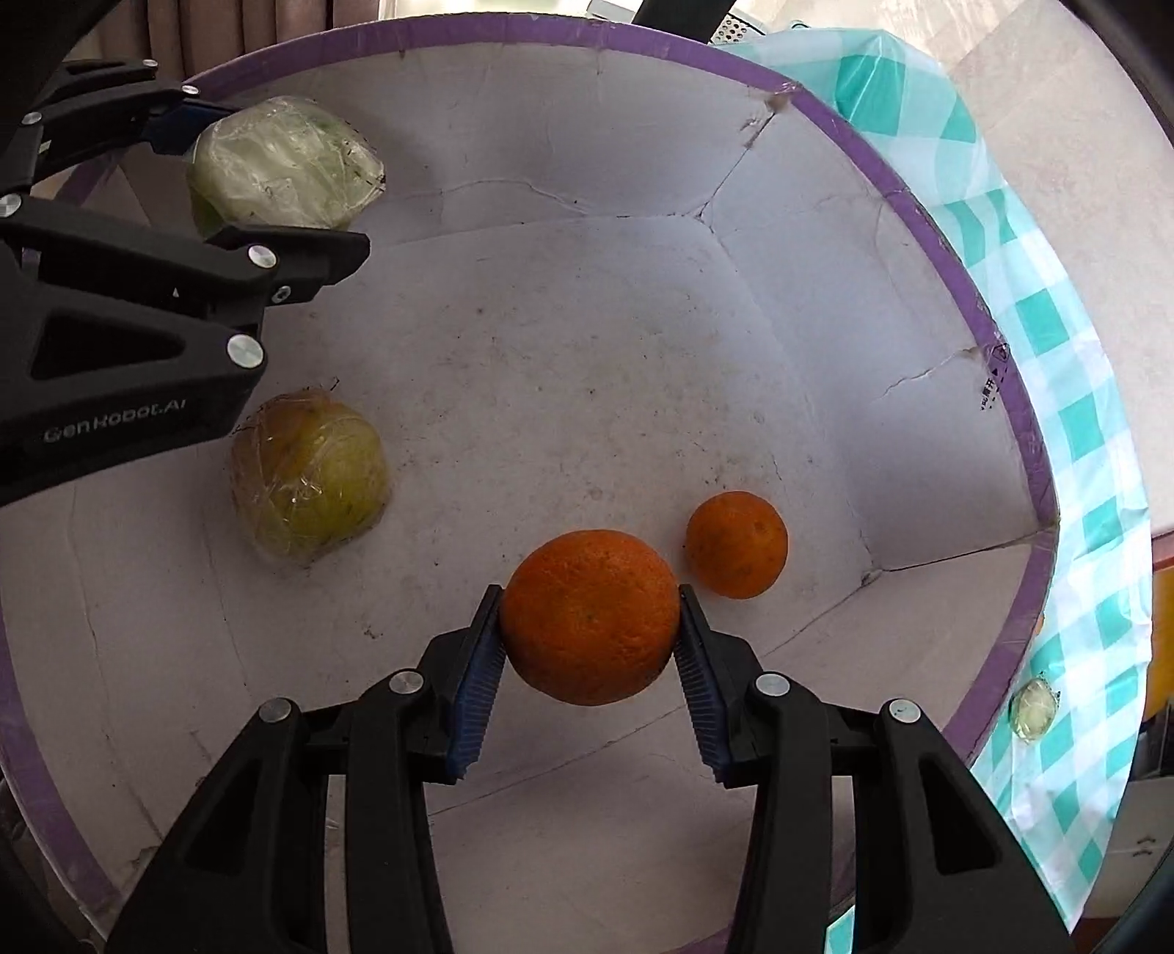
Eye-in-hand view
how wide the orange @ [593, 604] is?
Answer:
42 millimeters
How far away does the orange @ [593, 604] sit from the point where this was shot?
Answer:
97 millimeters
